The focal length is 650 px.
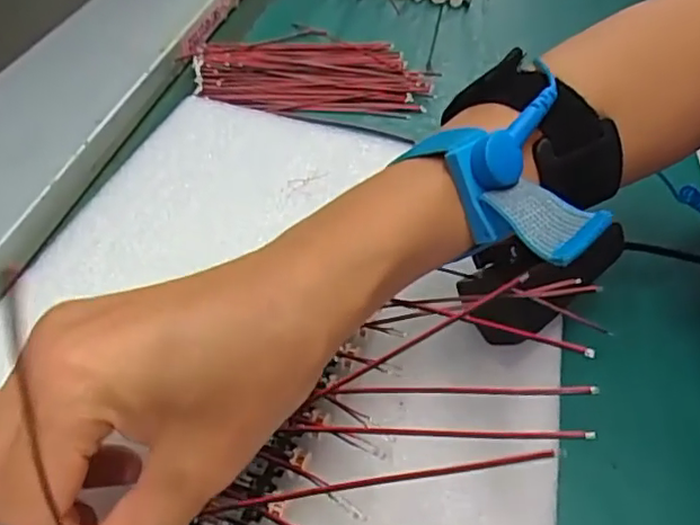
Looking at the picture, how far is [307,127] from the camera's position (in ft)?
1.204

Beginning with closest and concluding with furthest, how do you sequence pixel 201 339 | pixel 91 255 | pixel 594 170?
pixel 201 339, pixel 594 170, pixel 91 255

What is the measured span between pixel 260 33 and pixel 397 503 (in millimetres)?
370

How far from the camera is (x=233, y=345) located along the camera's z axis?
0.161m

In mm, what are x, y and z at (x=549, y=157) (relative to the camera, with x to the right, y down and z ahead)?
(66, -35, 217)

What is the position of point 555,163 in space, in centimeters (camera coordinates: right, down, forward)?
(6.8, -3.3, 21.8)

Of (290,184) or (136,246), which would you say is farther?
(290,184)

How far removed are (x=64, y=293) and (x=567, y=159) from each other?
0.654ft

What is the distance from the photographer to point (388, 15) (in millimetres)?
509

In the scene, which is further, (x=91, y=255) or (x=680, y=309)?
(x=680, y=309)

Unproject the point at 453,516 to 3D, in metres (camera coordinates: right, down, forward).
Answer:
(0.033, 0.081, 0.209)

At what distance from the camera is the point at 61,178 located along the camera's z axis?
0.308 metres

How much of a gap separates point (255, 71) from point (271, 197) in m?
0.132

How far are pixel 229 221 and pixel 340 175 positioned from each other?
0.066 metres

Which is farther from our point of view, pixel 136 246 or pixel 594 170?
pixel 136 246

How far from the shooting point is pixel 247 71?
41.3 centimetres

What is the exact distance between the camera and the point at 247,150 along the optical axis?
34.6cm

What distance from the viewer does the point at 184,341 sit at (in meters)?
0.158

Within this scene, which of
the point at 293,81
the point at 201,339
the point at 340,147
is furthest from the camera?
the point at 293,81

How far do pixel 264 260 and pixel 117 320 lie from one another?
4.4 centimetres

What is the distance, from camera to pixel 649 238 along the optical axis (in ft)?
1.136

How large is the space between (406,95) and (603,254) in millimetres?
194

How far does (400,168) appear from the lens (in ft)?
0.696
